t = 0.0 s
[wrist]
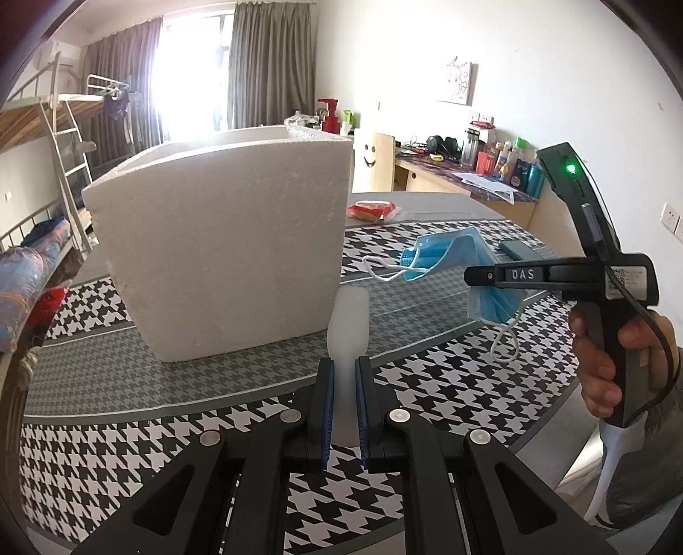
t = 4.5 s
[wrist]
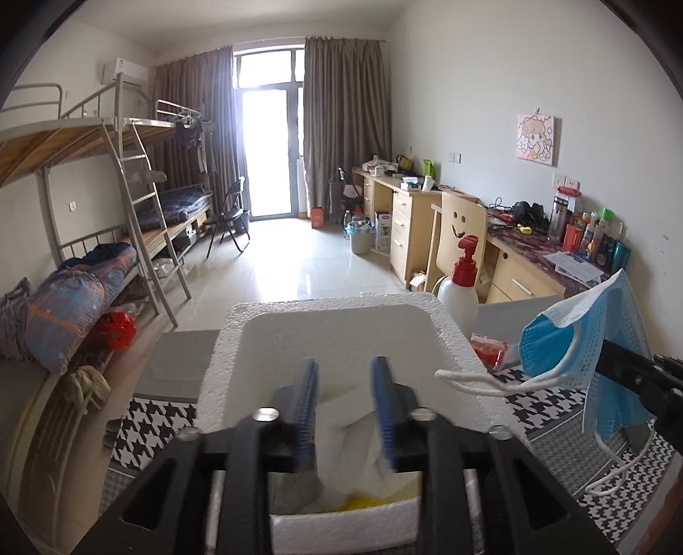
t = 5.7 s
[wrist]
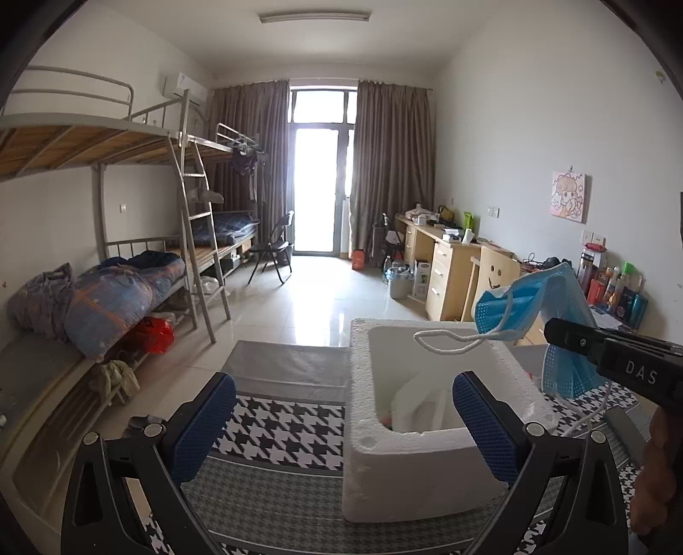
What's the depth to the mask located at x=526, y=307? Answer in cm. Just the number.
13.4
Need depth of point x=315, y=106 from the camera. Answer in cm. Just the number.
309.0
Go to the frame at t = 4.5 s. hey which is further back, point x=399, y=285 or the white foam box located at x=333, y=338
point x=399, y=285
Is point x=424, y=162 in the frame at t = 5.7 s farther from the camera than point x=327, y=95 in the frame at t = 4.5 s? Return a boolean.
True
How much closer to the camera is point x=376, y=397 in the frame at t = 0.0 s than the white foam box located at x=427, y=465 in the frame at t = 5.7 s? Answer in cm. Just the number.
6.2
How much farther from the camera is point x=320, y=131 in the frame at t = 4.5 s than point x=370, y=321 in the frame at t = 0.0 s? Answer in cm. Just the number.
272.6
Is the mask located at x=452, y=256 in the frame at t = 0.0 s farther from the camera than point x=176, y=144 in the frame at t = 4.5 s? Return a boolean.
False
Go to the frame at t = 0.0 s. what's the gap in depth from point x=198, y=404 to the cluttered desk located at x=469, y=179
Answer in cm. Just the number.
68.6
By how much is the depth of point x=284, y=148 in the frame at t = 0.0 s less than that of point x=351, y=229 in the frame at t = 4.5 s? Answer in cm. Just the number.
235.6
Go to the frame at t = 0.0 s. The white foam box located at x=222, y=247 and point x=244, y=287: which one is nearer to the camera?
white foam box located at x=222, y=247
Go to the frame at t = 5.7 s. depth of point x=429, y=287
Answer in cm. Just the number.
220.3
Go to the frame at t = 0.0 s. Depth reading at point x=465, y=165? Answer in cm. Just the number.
109.7
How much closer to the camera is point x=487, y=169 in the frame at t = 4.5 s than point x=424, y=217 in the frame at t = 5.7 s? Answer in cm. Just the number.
118.9
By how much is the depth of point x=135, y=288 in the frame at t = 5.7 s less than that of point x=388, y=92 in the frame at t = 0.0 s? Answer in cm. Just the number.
65.5
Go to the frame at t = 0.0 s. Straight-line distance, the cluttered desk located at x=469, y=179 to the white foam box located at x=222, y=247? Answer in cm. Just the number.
99.4
